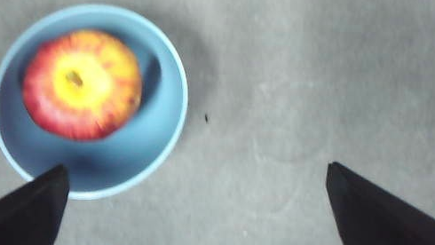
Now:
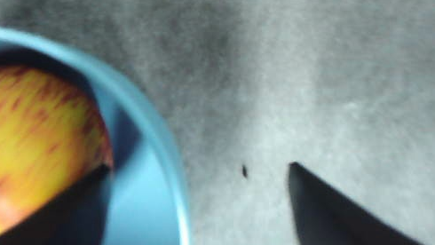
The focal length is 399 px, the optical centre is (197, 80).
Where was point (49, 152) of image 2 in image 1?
[129, 60]
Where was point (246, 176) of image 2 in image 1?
[207, 121]
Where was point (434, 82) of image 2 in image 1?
[300, 78]
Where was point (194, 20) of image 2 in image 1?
[189, 38]
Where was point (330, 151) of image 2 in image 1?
[251, 109]
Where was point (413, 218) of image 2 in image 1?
[290, 147]
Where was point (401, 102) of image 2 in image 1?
[285, 86]
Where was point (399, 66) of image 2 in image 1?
[284, 69]
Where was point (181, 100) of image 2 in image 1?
hidden
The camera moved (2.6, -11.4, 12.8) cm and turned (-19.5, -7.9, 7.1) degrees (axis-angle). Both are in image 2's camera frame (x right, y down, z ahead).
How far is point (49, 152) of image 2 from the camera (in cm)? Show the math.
Match in image 1: (129, 60)
Lens distortion: small
Corrected for the turn = (129, 60) rotated by (19.5, 7.9, -7.1) degrees = (171, -77)
Parallax in y = -77 − 152 = -229 px
Pixels from centre = -77 − 80 = -157 px
Depth = (focal length × move down − pixels from centre × move ahead) / parallax = (399 × (-11.4) − (-157) × 12.8) / (-229) = (-4548.6 − (-2009.6)) / (-229) = -2539 / (-229) = 11.1 cm
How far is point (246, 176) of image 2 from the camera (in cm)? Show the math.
Match in image 1: (207, 121)
Lens distortion: small
Corrected for the turn = (207, 121) rotated by (19.5, 7.9, -7.1) degrees = (260, -22)
Parallax in y = -22 − 176 = -198 px
Pixels from centre = -22 − 80 = -102 px
Depth = (focal length × move down − pixels from centre × move ahead) / parallax = (399 × (-11.4) − (-102) × 12.8) / (-198) = (-4548.6 − (-1305.6)) / (-198) = -3243 / (-198) = 16.4 cm
